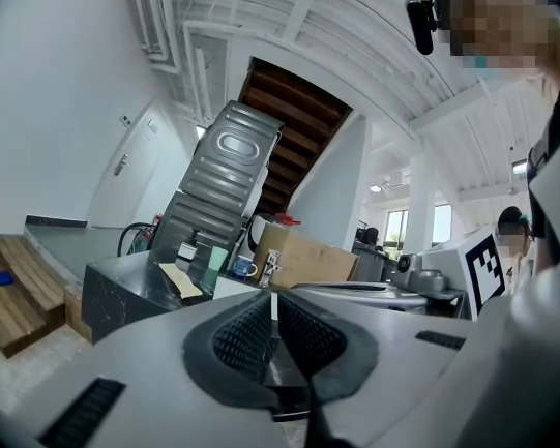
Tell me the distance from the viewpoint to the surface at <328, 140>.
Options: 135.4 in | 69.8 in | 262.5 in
69.8 in
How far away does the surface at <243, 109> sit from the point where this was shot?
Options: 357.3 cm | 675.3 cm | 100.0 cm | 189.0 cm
100.0 cm
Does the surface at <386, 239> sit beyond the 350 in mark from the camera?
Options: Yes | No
No
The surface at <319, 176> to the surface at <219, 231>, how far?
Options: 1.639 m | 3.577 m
1.639 m
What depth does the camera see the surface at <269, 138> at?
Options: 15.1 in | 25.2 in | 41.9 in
41.9 in
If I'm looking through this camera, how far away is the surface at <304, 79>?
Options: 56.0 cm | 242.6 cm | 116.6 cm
116.6 cm
